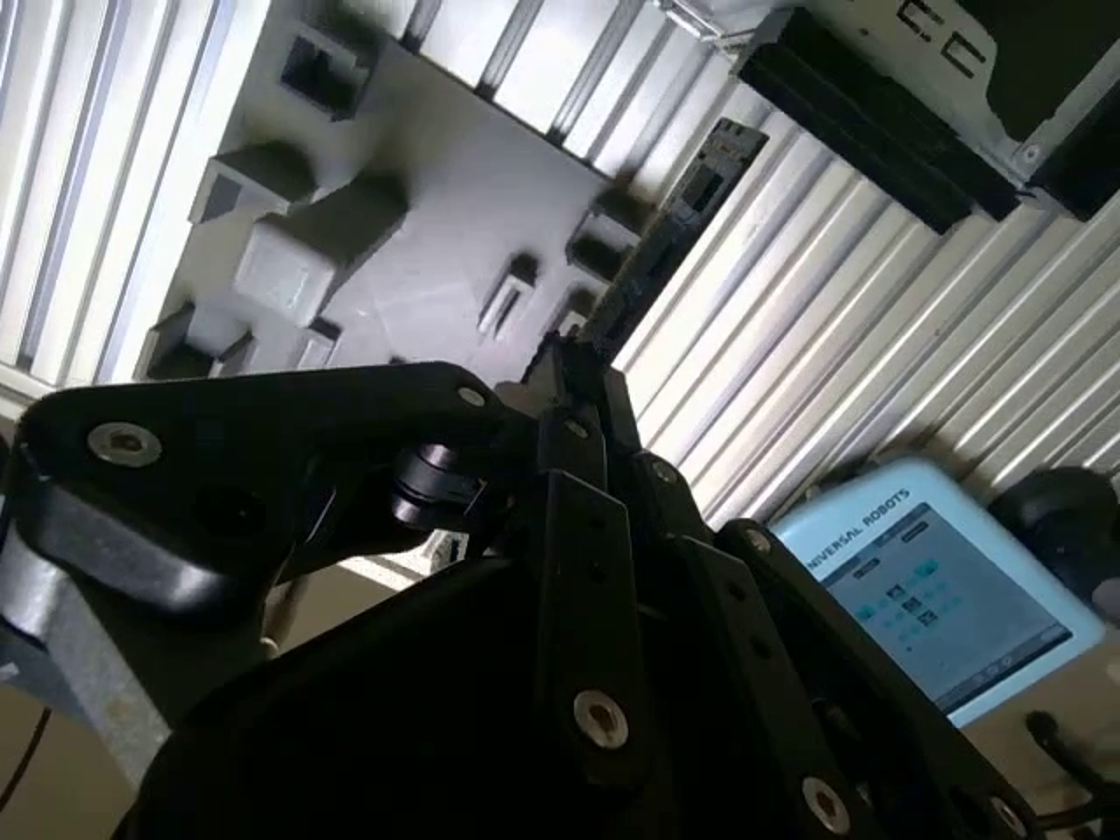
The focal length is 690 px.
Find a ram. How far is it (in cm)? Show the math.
Position in the image: (674, 217)
Edge pixels: (594, 342), (746, 126)
Size in pixels = sqrt((746 - 594)^2 + (342 - 126)^2) = 264 px
Actual size: about 5.6 cm
Distance = focal length * actual size / size in pixels = 690 * 5.6 / 264 = 14.6 cm
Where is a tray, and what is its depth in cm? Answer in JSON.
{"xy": [440, 195], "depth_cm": 34.2}
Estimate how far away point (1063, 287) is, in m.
0.369
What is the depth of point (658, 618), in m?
0.092
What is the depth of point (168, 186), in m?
0.345
